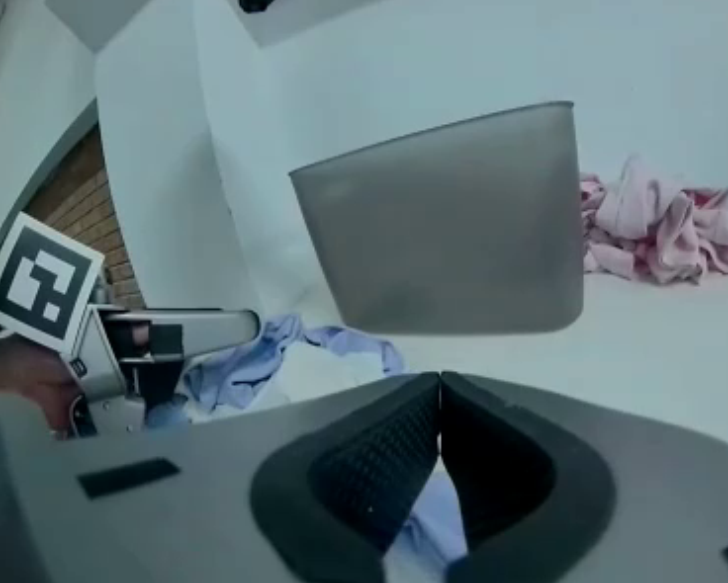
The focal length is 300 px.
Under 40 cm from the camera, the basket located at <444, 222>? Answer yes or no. Yes
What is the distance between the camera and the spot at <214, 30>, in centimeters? It's roughly 43.1 cm from the lens.
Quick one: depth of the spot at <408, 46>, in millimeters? Roughly 451 mm.
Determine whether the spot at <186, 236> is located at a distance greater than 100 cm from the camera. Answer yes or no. No
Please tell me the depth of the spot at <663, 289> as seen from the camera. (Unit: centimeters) Somewhere near 25.2 cm.
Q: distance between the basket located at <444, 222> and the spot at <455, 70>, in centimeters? 38.5 cm or so.
